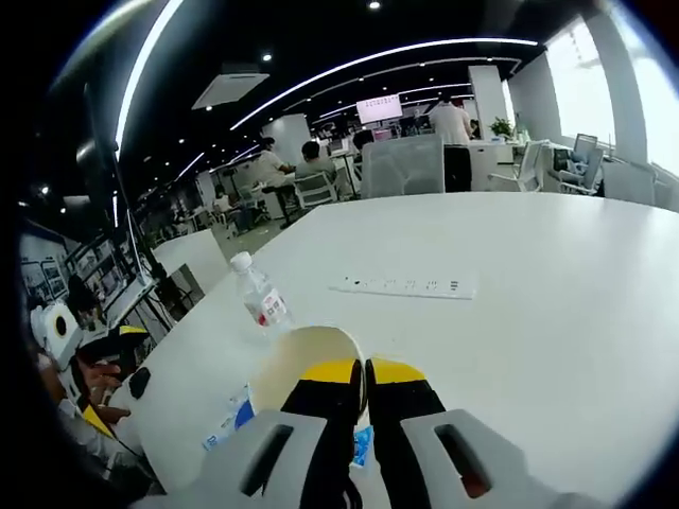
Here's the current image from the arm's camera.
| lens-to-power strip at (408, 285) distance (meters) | 0.43 |
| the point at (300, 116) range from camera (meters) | 4.79 |
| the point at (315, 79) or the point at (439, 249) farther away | point at (315, 79) |
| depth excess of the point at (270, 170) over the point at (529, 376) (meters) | 3.23 |
